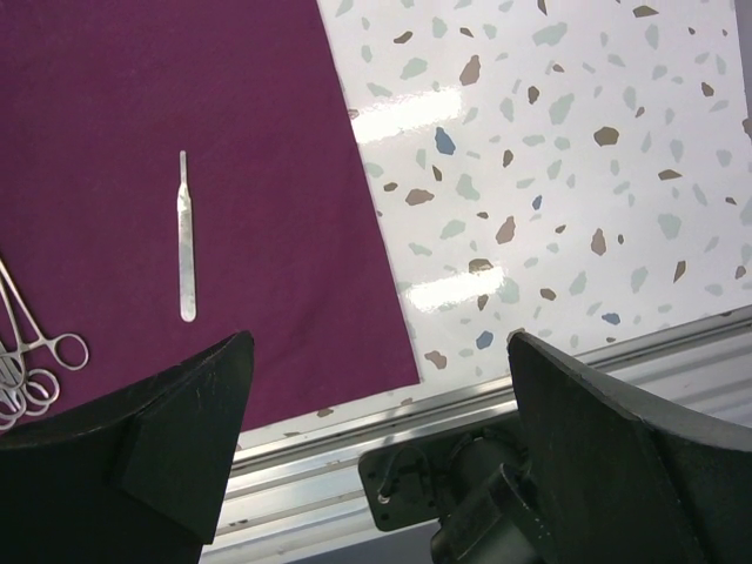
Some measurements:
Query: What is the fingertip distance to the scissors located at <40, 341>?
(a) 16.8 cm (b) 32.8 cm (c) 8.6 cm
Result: (b)
